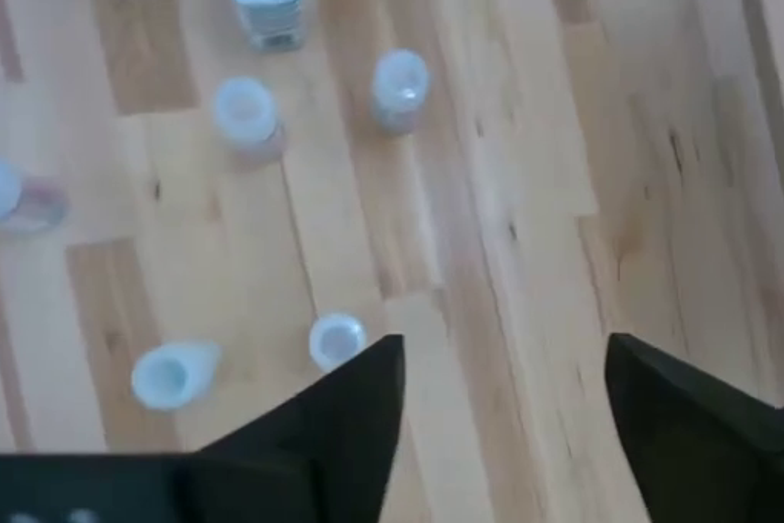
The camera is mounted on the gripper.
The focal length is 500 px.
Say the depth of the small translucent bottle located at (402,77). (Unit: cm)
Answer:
29.0 cm from the camera.
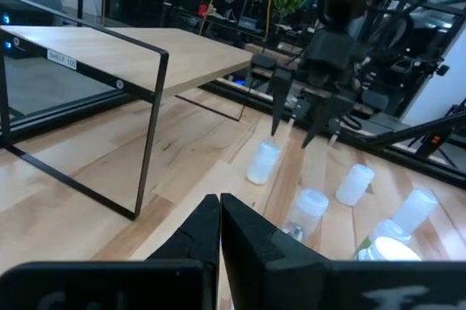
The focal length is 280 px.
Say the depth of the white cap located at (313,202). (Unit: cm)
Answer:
31.7 cm from the camera.
